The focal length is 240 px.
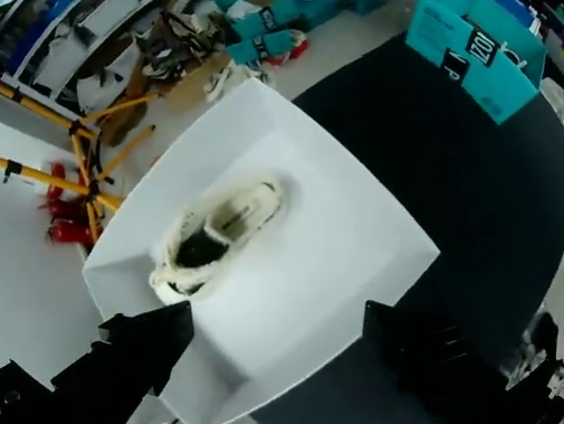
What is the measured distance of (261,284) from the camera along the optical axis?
1.163 ft

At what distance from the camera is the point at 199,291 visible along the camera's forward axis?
334 mm

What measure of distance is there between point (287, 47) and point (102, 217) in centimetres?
166.3

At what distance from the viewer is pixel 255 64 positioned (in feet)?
3.95

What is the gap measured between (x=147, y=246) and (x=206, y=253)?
0.14m

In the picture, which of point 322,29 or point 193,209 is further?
point 322,29

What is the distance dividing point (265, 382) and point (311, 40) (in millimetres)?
1752

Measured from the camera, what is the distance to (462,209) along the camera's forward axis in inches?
12.64

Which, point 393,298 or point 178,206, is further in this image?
point 178,206

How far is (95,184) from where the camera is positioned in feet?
2.95

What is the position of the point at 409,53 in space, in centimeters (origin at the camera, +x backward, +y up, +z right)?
(-38.4, 35.9, 28.6)

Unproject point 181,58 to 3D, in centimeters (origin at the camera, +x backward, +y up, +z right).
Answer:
(-115.0, 96.4, -61.5)

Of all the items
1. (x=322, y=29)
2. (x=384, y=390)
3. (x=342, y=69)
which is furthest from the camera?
(x=322, y=29)

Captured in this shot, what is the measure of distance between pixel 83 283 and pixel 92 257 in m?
1.33

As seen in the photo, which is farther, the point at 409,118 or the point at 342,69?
the point at 342,69

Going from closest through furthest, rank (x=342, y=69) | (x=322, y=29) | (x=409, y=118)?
(x=409, y=118) < (x=342, y=69) < (x=322, y=29)

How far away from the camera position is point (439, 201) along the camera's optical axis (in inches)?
13.04

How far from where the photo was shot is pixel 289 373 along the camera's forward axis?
23.4cm

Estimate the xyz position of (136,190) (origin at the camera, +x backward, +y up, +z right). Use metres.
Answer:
(-0.264, 0.030, -0.187)

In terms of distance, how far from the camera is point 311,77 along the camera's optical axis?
123.2 centimetres

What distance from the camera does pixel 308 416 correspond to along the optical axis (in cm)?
30.0

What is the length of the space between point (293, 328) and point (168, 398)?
22.1 centimetres

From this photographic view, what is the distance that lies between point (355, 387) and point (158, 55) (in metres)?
1.70
